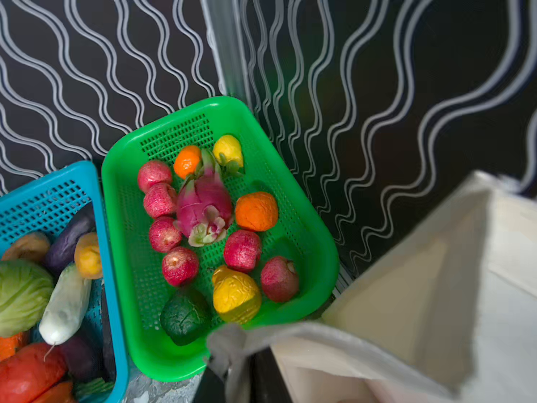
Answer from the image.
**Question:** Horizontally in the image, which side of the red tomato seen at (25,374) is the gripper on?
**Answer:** Right.

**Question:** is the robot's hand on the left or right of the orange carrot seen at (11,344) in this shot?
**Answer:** Right.

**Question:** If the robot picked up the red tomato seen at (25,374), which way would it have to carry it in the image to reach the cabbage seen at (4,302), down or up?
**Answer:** Up.

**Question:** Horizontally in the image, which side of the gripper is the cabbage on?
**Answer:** Left.

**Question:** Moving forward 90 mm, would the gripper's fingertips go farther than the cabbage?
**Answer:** Nope.

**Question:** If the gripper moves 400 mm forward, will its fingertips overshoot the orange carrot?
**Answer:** Yep.

